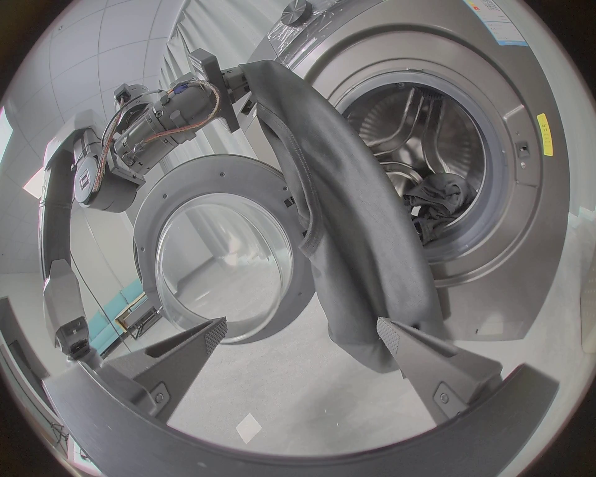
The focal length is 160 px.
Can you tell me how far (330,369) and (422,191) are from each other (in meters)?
0.58

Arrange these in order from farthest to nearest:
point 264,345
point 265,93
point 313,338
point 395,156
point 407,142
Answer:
point 264,345
point 313,338
point 395,156
point 407,142
point 265,93

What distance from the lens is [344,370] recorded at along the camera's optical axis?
0.41 metres

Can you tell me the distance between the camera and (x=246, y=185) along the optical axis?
0.30m

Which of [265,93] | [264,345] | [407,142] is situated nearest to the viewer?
[265,93]

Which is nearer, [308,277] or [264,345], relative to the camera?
[308,277]

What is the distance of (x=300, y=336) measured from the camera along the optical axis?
621 millimetres

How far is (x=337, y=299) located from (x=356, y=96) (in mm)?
282

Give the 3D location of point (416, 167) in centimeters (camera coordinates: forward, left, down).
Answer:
(39.8, -35.3, -21.2)

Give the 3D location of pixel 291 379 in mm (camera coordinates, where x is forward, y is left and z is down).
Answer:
(450, 26, 497)

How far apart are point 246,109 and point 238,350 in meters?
0.97

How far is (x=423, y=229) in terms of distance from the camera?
27.8cm

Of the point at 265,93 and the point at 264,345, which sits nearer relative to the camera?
the point at 265,93

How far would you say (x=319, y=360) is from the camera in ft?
1.58

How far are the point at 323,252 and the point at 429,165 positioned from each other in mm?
469

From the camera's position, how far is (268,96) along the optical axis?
13.5 centimetres

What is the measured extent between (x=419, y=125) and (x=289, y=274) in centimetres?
53.2

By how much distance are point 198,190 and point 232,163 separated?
0.09 metres

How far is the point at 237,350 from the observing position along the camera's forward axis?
0.69 m

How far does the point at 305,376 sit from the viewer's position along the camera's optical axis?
0.44 m

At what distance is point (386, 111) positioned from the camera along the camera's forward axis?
0.36 metres

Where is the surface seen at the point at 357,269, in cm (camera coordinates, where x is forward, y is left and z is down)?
(16.6, -6.2, 3.4)

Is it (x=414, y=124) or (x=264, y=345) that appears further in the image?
(x=264, y=345)
